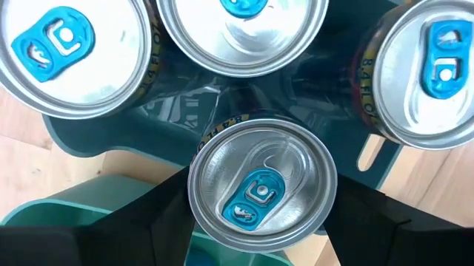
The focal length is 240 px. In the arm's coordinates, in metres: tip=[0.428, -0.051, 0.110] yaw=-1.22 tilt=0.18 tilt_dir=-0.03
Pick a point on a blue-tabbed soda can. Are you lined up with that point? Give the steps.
Blue-tabbed soda can: at (261, 188)
Where the gripper would land: (261, 176)
Error right in the picture ~ -0.005 m
Error up in the picture ~ 0.006 m (measured parallel to the ground, though from here the point appears below the landing spot)
Picture right, in the arm's axes = (cos(yaw), sin(yaw)) = (cos(-1.22), sin(-1.22)) = (0.344, -0.939)
Picture up, in the arm's axes = (-sin(yaw), cos(yaw)) = (0.939, 0.344)
Move = error right * picture right + error up * picture up = -0.005 * (0.344, -0.939) + 0.006 * (0.939, 0.344) = (0.004, 0.007) m
Goal = tip + move = (0.428, -0.051) + (0.004, 0.007) = (0.432, -0.044) m
Distance to move = sqrt(0.004**2 + 0.007**2) = 0.008 m
Lined up (within 0.02 m)? 0.008 < 0.02, so yes
